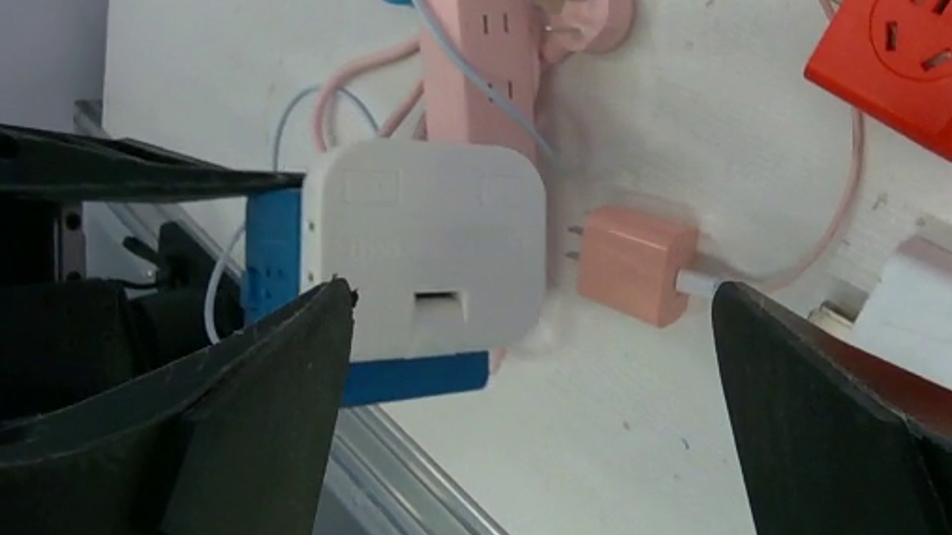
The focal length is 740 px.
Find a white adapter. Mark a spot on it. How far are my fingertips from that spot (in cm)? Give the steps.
Where the fingertips would meet: at (532, 295), depth ≈ 14.9 cm
White adapter: at (430, 228), depth ≈ 19.2 cm
Forward = object depth − fingertip depth = 19.2 − 14.9 = 4.3 cm
Right of the fingertips ≈ -2.7 cm
Down from the fingertips ≈ -1.2 cm
Total distance = √(forward² + right² + down²) = √(4.3² + (-2.7)² + (-1.2)²) = 5.2 cm
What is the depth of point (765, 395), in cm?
11.5
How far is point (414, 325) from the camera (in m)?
0.189
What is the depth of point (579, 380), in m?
0.368
